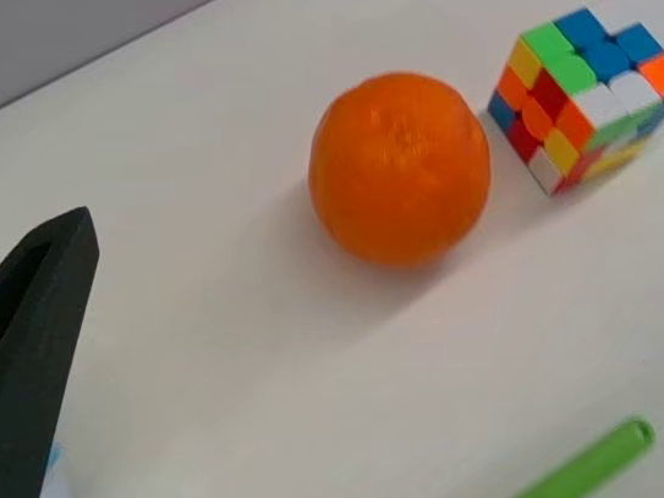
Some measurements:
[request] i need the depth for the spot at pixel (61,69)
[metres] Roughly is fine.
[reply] Approx. 0.38 metres
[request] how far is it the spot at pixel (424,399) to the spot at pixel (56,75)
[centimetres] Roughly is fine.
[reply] Approx. 23 centimetres
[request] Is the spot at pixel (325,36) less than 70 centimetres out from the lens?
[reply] Yes
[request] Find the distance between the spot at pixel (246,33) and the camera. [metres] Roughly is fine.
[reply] Approx. 0.40 metres
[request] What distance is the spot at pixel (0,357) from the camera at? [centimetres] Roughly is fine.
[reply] Approx. 9 centimetres
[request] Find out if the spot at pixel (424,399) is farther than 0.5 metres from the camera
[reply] No
